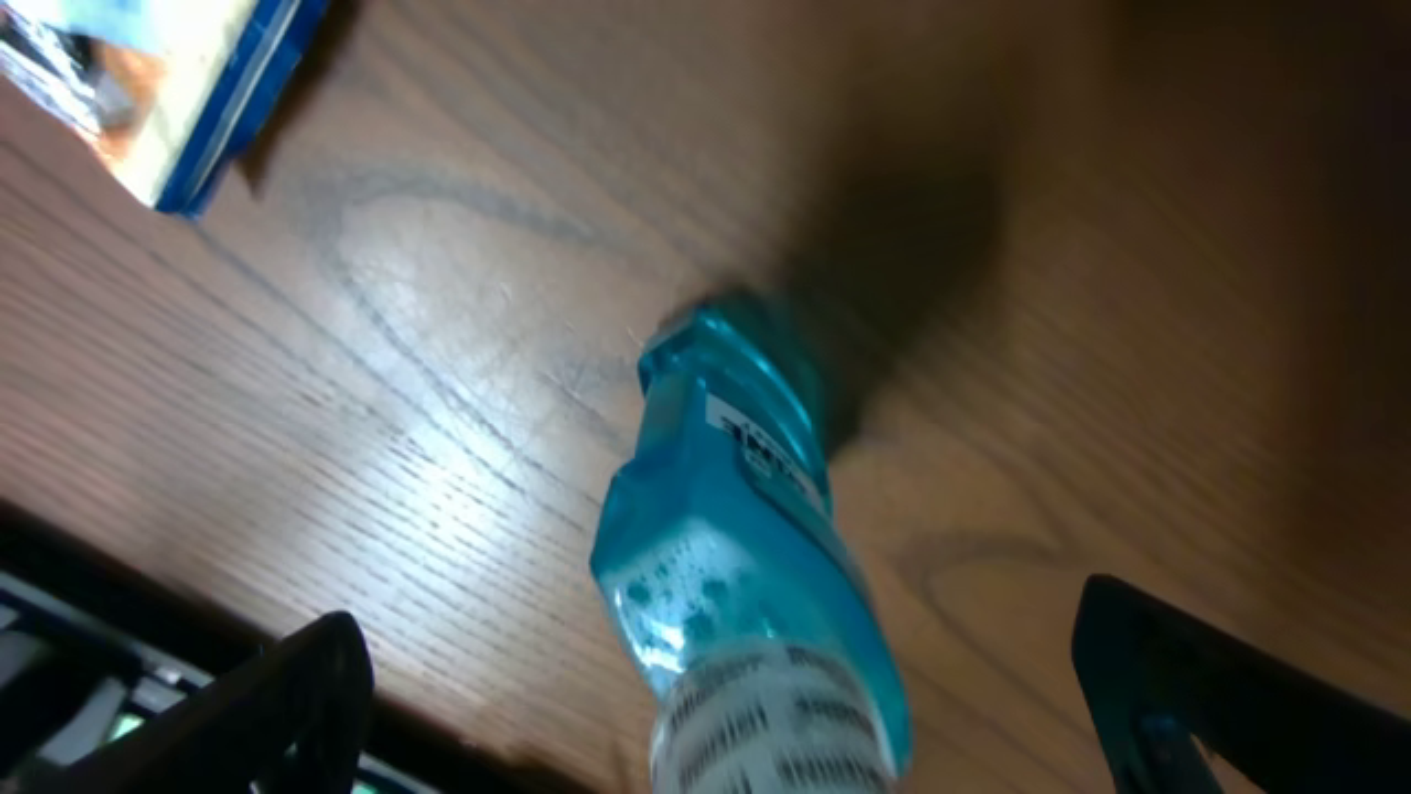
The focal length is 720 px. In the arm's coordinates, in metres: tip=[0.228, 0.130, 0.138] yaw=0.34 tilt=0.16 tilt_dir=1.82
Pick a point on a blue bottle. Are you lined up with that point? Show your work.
Blue bottle: pixel (728, 576)
Where the gripper would land: (696, 600)
Error right in the image: about 0.005 m
Error up in the image: about 0.003 m
Image right, in the arm's axes = (cos(yaw), sin(yaw)) = (cos(0.34), sin(0.34)) = (0.943, 0.333)
Image up, in the arm's axes = (-sin(yaw), cos(yaw)) = (-0.333, 0.943)
Move = error right * image right + error up * image up = 0.005 * (0.943, 0.333) + 0.003 * (-0.333, 0.943) = (0.004, 0.004) m
Goal = tip + move = (0.228, 0.130) + (0.004, 0.004) = (0.232, 0.134) m
Distance to move = sqrt(0.004^2 + 0.004^2) = 0.006 m
Lined up (within 0.02 m)? 0.006 < 0.02, so yes
